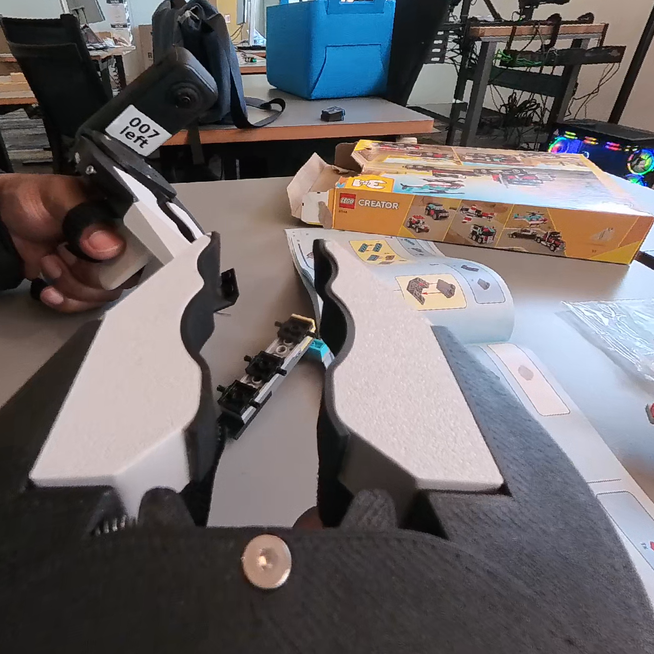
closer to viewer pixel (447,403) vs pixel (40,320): Pixel (447,403)
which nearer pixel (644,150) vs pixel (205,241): Pixel (205,241)
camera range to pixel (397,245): 0.40 metres
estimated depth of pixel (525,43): 2.35 metres
